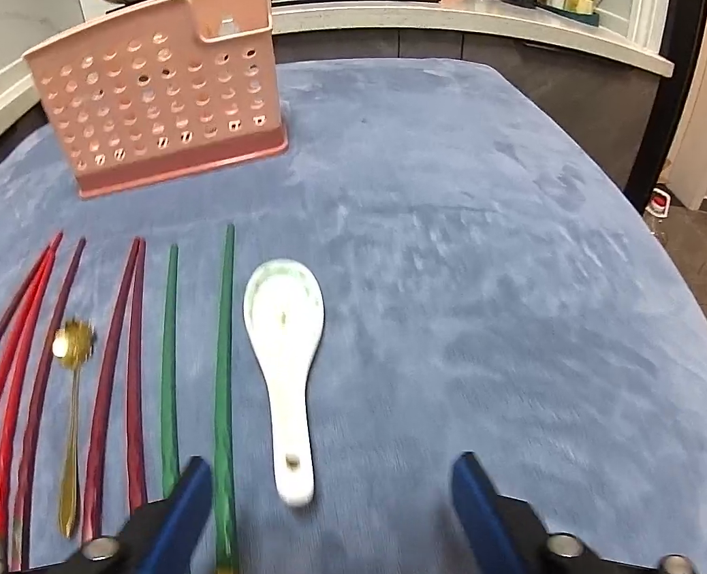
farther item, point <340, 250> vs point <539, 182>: point <539, 182>
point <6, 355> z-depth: 19.3 centimetres
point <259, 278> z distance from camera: 20.1 centimetres
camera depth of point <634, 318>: 20.6 centimetres
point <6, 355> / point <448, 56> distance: 79.3 centimetres
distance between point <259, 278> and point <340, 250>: 5.8 centimetres
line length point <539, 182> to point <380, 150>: 12.6 centimetres
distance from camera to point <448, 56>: 69.7 centimetres
